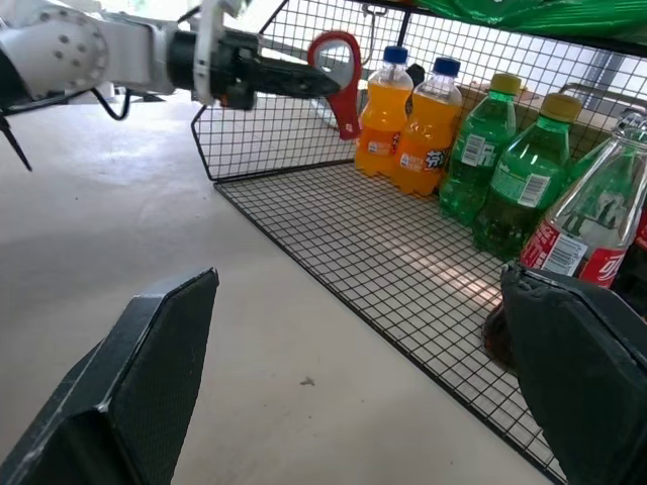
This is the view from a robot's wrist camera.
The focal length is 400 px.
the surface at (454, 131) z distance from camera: 18.2 inches.
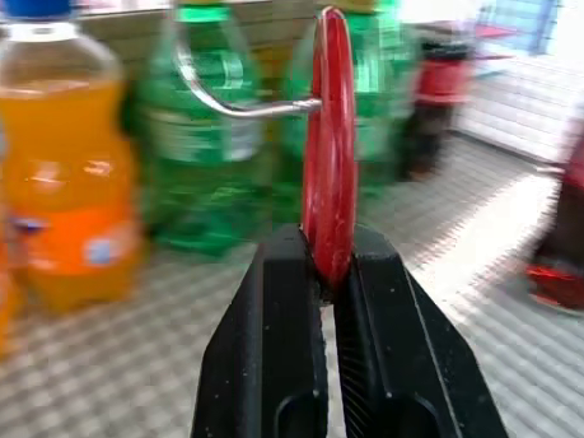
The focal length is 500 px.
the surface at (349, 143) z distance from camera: 2.9 inches.
